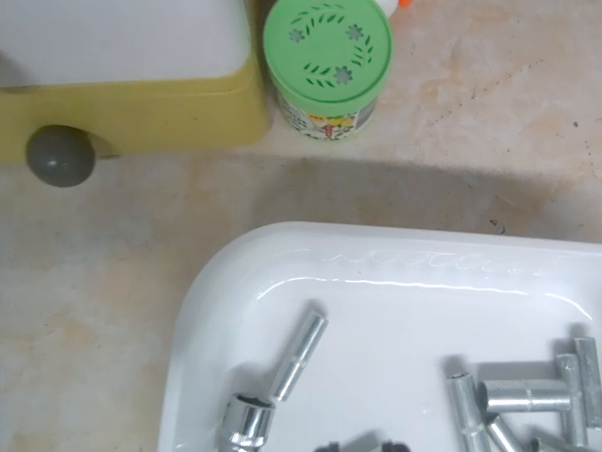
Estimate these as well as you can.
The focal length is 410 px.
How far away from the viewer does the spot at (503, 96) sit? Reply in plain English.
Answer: Approximately 261 mm.
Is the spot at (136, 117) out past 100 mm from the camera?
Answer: Yes.
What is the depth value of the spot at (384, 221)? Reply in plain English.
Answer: 247 mm.
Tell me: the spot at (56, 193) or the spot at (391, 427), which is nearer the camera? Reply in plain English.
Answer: The spot at (391, 427) sits closer.
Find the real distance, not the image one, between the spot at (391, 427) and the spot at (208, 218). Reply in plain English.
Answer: About 152 mm.
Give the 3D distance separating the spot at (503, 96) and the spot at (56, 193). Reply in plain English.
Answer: Around 279 mm.
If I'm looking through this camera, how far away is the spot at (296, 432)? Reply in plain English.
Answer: I'd estimate 225 mm.
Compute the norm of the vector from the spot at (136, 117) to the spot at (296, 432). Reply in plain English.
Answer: They're about 171 mm apart.
